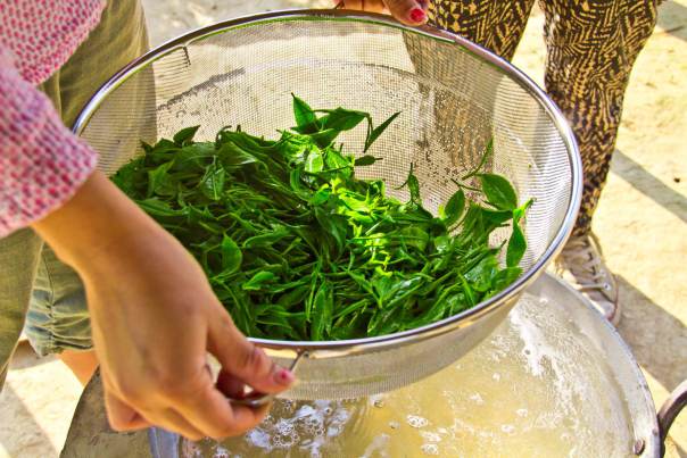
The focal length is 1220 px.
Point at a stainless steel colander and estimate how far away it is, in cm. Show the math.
Pixel: (422, 136)
Edge pixels: (152, 51), (565, 239)
Span in the image = √((565 − 152)² + (239 − 51)²) = 454 px
True span ≈ 34.9 cm
Depth = focal length × true span ÷ span in the image = 1220 × 34.9 ÷ 454 = 93.8 cm
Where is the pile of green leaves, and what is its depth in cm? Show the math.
Pixel: (324, 230)
Edge pixels: (113, 178), (519, 274)
Span in the image = √((519 − 113)² + (274 − 178)²) = 417 px
True span ≈ 28.7 cm
Depth = focal length × true span ÷ span in the image = 1220 × 28.7 ÷ 417 = 84.0 cm
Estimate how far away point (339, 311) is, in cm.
79.7
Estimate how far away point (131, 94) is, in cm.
89.4
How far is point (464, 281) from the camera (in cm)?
80.2
